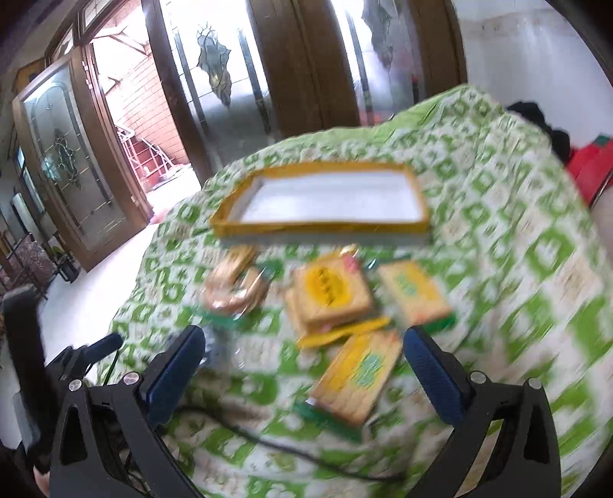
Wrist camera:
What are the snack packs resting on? A green and white patterned cloth
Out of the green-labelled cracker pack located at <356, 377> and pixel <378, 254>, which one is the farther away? pixel <378, 254>
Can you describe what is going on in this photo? Several clear packs of biscuits or crackers lie in a loose group on a green and white patterned cloth, with a white box edged in yellow behind them. Black gripper jaws with dark blue pads reach in from the bottom of the view. In the background are brown-framed doors with decorated glass, one of them standing open.
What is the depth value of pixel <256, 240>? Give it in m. 0.308 m
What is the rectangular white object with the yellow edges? It is a shallow open box or tray.
